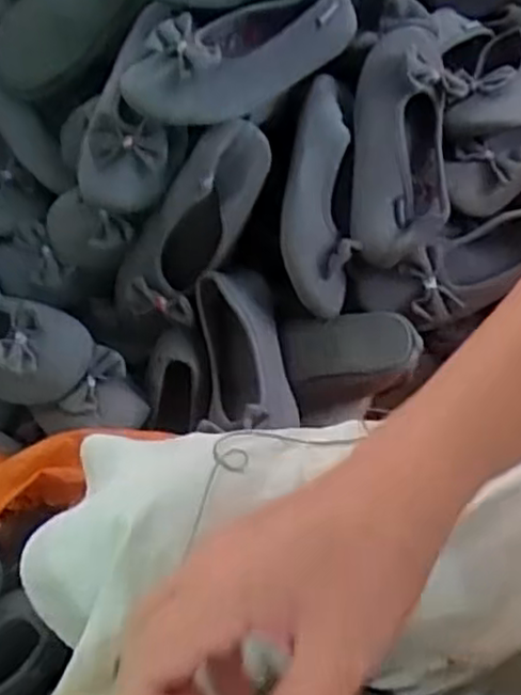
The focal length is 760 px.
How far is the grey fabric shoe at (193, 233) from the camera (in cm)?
75.5
